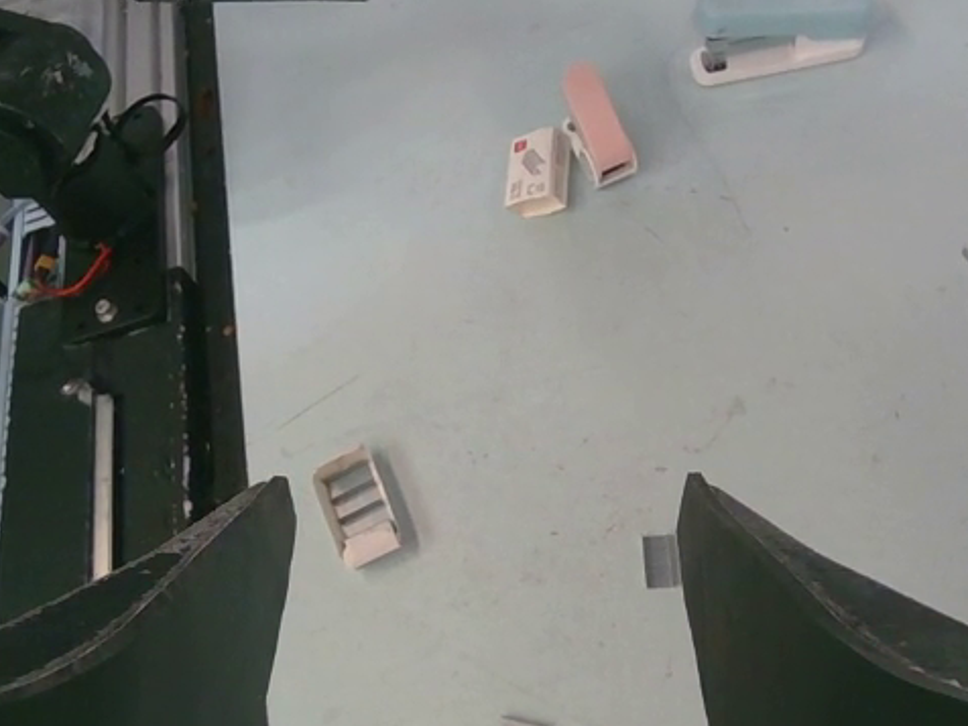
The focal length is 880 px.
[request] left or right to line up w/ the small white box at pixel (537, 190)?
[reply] That's right.
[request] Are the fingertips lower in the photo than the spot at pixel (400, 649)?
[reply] No.
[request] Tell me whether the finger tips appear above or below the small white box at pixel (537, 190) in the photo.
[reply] In the photo, the finger tips are below the small white box at pixel (537, 190).
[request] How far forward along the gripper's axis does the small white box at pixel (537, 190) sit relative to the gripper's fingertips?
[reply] Looks like 0.345 m.
